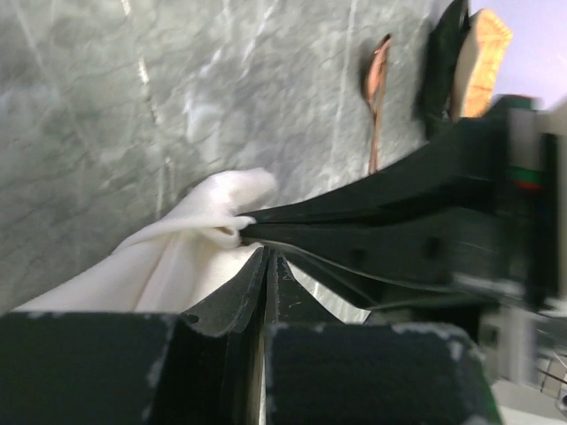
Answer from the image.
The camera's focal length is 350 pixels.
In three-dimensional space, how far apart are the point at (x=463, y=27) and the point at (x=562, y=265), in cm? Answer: 39.6
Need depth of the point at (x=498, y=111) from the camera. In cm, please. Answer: 10.1
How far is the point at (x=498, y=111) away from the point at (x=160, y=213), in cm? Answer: 13.4
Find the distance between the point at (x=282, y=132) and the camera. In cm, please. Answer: 21.7
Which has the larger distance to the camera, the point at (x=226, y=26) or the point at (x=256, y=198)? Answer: point at (x=256, y=198)
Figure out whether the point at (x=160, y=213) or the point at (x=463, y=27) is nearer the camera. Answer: point at (x=160, y=213)
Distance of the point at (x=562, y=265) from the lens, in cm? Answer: 8.3
